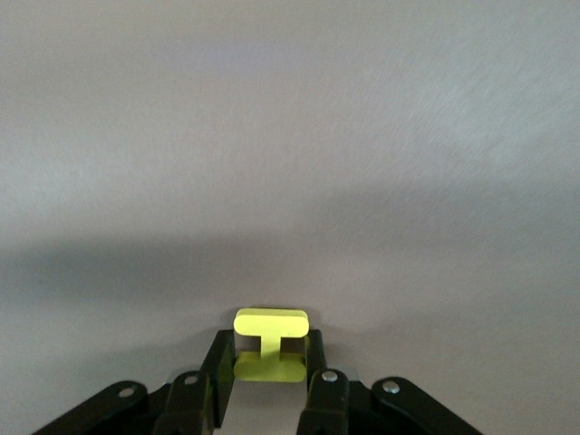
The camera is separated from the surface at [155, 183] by 16.6 cm.
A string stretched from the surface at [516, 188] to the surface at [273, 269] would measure 11.4 cm.
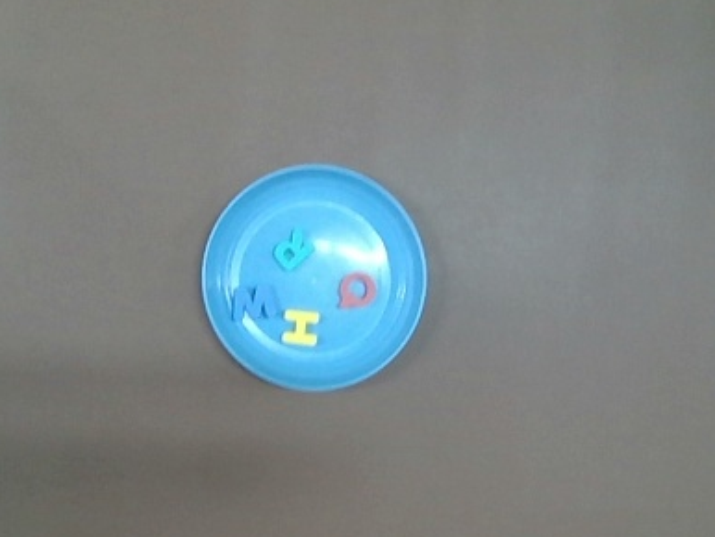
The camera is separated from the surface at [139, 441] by 64.8 cm.
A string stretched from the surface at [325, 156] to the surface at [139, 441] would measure 31.4 cm.
